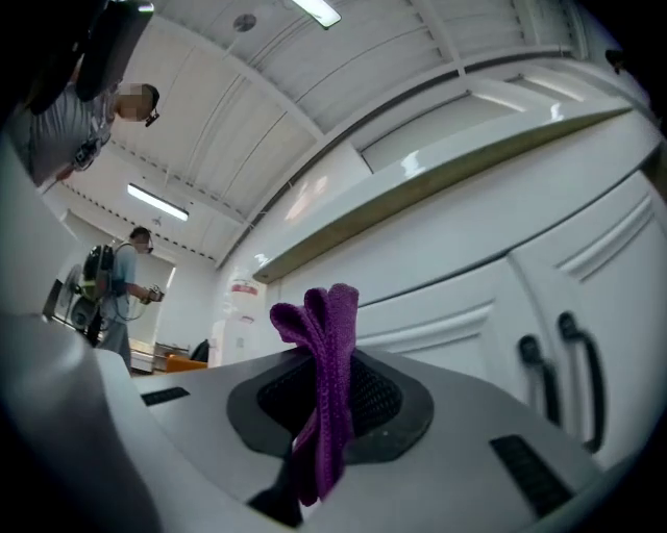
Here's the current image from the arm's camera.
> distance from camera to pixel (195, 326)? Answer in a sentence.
The range from the camera to pixel (195, 326) is 254.3 cm.
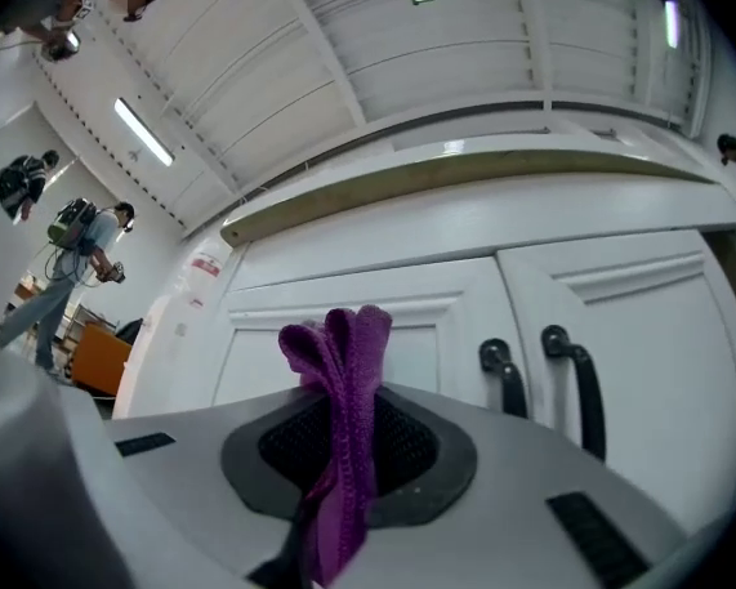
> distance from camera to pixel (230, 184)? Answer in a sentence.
The range from the camera to pixel (230, 184) is 199.5 cm.
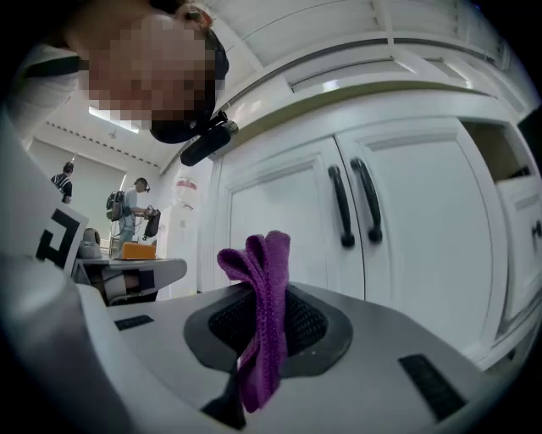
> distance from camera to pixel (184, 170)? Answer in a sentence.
The range from the camera to pixel (184, 170) is 106.8 cm.
